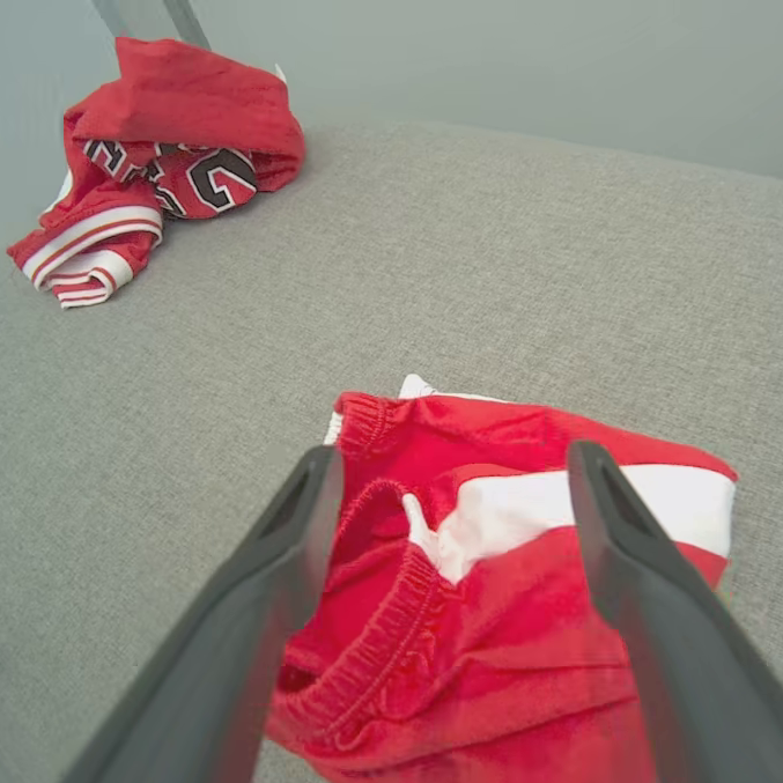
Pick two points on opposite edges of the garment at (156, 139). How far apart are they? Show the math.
Physical span ≈ 17.9 cm
Endpoints: (42, 214), (263, 71)
Span in the image = sqrt((263 - 42)^2 + (214 - 71)^2) = 263 px
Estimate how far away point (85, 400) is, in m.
0.335
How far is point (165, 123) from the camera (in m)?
0.341
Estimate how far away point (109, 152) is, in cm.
35.2
